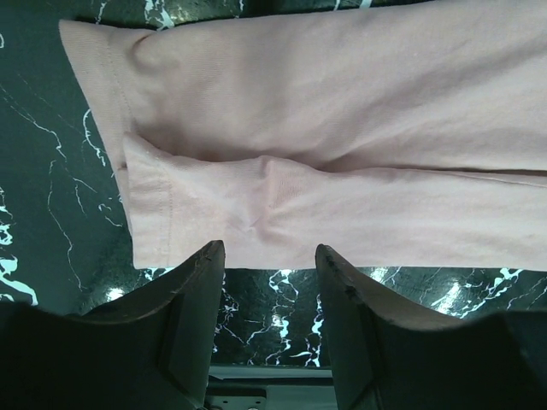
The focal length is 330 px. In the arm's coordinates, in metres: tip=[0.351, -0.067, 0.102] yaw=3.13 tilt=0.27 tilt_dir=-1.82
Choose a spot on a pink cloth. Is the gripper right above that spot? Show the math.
Pink cloth: at (379, 134)
Going straight down, the gripper lands at: (264, 177)
Offset right in the picture ≈ 0.071 m
Offset up in the picture ≈ 0.023 m
Picture right, in the arm's axes = (cos(yaw), sin(yaw)) = (cos(3.13), sin(3.13)) = (-1.000, 0.012)
Picture up, in the arm's axes = (-sin(yaw), cos(yaw)) = (-0.012, -1.000)
Move = offset right × picture right + offset up × picture up = 0.071 × (-1.000, 0.012) + 0.023 × (-0.012, -1.000) = (-0.071, -0.022) m
Target = tip + move = (0.351, -0.067) + (-0.071, -0.022) = (0.280, -0.089) m
Length of the move = √((-0.071)² + (-0.022)²) = 0.074 m
Lined up (within 0.02 m)? 0.074 ≥ 0.02, so no
